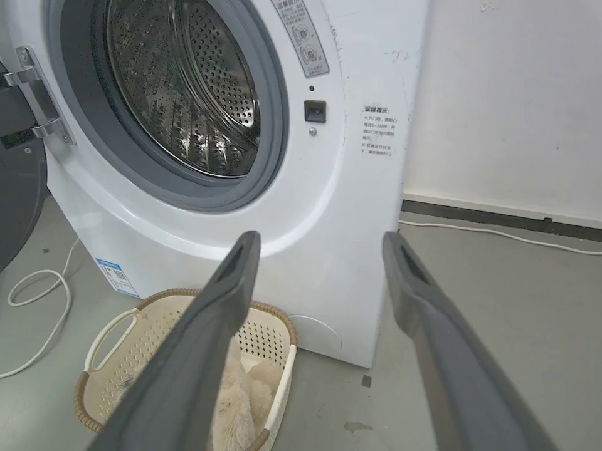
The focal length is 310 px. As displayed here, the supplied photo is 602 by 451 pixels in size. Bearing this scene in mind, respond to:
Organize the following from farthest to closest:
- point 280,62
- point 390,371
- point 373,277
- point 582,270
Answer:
1. point 582,270
2. point 390,371
3. point 373,277
4. point 280,62

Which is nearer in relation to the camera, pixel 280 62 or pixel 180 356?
pixel 180 356

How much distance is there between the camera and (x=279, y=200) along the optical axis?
0.403 meters

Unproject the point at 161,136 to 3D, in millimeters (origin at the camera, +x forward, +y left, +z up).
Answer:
(539, 244, 155)

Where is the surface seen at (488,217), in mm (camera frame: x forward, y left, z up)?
(852, -533, 25)

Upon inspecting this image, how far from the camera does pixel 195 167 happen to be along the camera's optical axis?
54.3cm

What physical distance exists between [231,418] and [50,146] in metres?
0.482

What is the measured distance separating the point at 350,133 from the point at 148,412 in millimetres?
278

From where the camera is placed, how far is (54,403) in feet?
1.878

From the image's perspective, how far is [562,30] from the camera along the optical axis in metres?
0.561

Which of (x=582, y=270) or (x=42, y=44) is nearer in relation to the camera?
(x=42, y=44)

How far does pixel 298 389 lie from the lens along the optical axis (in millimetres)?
559

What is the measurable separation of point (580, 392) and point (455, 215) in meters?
0.504

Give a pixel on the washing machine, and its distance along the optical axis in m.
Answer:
(314,207), 0.380 m

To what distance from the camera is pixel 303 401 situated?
545mm

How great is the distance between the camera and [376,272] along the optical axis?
0.395 metres

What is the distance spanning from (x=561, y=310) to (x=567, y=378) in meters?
0.164

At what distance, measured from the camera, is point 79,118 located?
0.444m
